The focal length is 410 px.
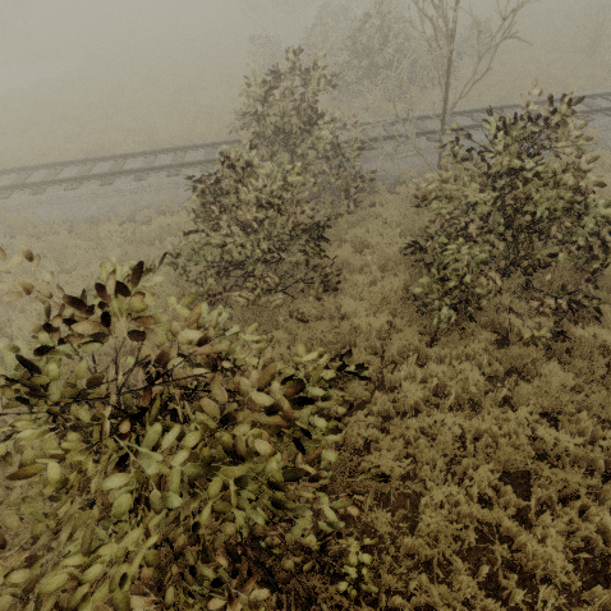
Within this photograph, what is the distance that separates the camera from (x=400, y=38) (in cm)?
1783

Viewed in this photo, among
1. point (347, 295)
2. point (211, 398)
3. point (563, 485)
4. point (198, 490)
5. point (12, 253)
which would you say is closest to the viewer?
point (198, 490)

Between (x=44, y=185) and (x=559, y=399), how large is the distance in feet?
47.9

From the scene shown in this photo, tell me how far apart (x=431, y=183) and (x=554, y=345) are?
340 cm

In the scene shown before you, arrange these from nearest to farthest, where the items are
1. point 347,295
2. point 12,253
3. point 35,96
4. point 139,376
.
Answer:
point 139,376 → point 347,295 → point 12,253 → point 35,96

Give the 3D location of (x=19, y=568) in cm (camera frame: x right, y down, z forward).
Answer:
(-173, 161, 256)

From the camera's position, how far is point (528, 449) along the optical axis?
500cm

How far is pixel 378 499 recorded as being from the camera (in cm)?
522

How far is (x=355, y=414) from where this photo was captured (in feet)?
20.7

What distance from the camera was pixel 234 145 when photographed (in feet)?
32.7

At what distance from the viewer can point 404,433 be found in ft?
18.7

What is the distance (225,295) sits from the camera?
8757mm

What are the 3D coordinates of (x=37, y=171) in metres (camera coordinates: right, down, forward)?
(-8.70, -4.31, 14.50)

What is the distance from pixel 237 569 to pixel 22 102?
2898cm

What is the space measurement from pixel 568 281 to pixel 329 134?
5.73m

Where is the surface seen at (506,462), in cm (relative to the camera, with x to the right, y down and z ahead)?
(264, 205, 503)

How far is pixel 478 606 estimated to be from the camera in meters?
3.88

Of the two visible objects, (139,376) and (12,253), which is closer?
(139,376)

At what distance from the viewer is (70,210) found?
12.3 m

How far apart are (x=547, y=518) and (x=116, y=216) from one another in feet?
39.2

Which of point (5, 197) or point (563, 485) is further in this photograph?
point (5, 197)

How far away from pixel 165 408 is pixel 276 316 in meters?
4.68

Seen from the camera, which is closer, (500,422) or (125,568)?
(125,568)
